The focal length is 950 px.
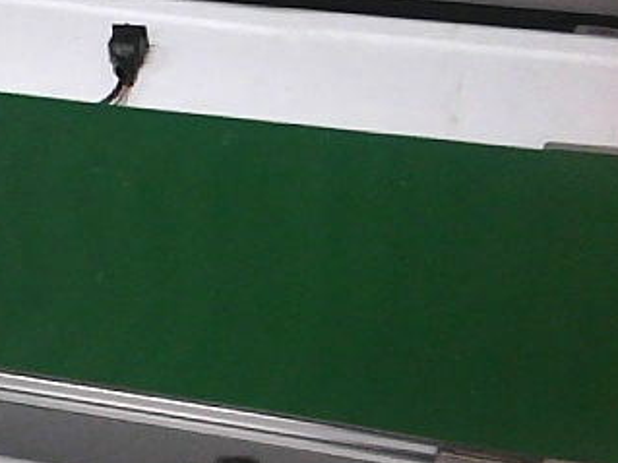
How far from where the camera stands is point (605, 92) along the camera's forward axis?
0.55 m

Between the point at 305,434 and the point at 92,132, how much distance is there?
175mm

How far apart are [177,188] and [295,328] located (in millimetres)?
87

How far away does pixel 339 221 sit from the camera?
393mm

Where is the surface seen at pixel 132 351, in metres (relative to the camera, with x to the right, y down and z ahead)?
(-0.066, 0.045, 0.350)

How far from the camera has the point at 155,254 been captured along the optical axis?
1.247ft

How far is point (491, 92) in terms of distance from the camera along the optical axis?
21.67 inches

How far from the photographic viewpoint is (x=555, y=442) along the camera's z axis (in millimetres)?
331

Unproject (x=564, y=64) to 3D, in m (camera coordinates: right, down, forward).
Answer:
(0.142, -0.093, 0.565)

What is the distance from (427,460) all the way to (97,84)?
0.32 metres

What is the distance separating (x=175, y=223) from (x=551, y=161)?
0.16 m

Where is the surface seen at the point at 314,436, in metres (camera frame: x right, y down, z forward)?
(0.002, 0.072, 0.336)

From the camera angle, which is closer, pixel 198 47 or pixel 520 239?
pixel 520 239

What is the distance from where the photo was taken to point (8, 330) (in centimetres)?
35.4

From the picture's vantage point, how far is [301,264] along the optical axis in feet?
1.24

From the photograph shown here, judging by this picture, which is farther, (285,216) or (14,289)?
(285,216)

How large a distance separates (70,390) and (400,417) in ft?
0.39

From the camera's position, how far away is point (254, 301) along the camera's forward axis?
0.37 m

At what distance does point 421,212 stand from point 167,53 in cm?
23.9

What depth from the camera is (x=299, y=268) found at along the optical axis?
37.7 centimetres

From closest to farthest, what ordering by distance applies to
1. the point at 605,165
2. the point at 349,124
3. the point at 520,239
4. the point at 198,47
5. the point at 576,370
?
the point at 576,370, the point at 520,239, the point at 605,165, the point at 349,124, the point at 198,47

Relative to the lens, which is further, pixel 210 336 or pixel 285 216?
pixel 285 216

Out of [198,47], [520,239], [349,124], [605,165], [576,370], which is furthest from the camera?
[198,47]
